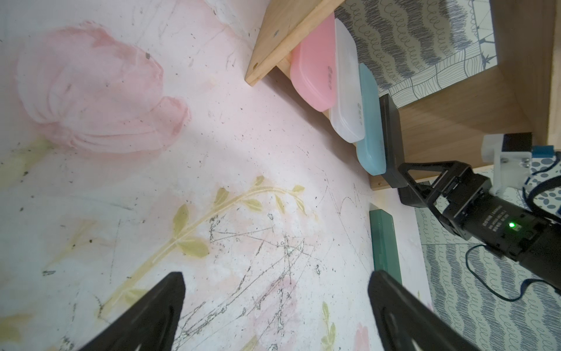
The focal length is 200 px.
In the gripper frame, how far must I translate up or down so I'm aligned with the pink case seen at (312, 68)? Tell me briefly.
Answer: The pink case seen at (312, 68) is 8.3 cm up.
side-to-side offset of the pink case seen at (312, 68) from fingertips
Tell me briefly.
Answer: Something like 4.4 cm right.
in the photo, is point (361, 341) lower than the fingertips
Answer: Yes.
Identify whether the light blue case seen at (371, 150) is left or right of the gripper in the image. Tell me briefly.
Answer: Easy: right.
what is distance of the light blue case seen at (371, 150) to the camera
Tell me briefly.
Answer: Looks like 31.4 cm.
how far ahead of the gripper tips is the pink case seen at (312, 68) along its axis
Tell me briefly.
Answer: About 20.5 cm.
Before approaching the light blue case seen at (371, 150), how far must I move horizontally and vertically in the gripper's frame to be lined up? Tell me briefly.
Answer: Move the gripper 15.1 cm right and 2.7 cm down.
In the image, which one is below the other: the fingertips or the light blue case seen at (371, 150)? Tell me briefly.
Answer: The fingertips appear below the light blue case seen at (371, 150) in the image.
